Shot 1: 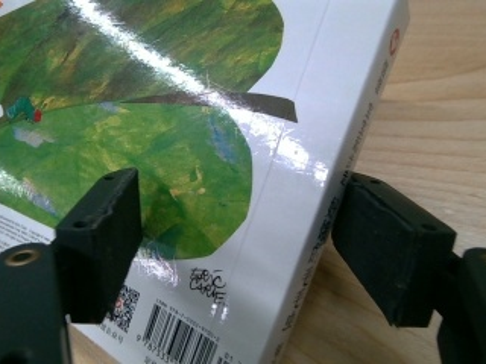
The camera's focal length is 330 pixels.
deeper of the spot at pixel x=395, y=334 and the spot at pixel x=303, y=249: The spot at pixel x=395, y=334
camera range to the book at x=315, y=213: 7.8 cm
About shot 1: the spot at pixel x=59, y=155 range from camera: 9.9 cm
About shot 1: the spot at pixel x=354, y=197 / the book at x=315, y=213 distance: 1.3 cm
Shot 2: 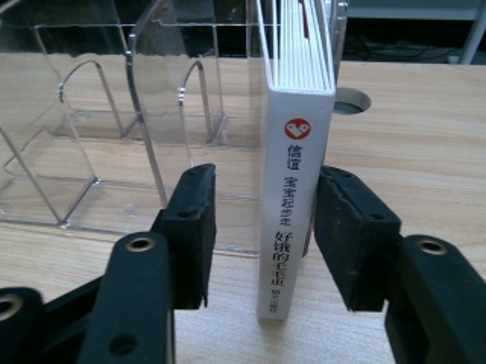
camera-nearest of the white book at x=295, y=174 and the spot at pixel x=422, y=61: The white book at x=295, y=174
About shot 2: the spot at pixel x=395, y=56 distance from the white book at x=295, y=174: 193.7 cm
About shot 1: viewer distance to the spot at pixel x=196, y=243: 8.6 cm
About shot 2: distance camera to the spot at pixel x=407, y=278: 6.6 cm
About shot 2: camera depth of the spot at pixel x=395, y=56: 173.2 cm
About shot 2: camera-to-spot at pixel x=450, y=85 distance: 32.5 cm
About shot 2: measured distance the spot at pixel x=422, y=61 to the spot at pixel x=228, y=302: 190.2 cm
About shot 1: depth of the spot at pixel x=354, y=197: 8.5 cm
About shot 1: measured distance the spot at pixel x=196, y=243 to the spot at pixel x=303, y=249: 2.7 cm
